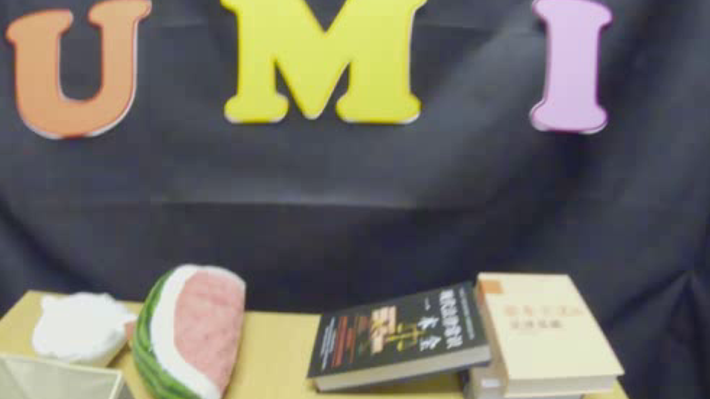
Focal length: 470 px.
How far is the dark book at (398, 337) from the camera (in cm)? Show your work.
True span: about 25.7 cm
Edge pixels: (311, 354), (484, 322)
Span in pixels = sqrt((484 - 311)^2 + (354 - 322)^2) = 176 px
Distance = focal length * true span / span in pixels = 470 * 25.7 / 176 = 68.6 cm
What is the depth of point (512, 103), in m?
0.788
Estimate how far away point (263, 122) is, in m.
0.807
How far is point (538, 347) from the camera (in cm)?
54.7
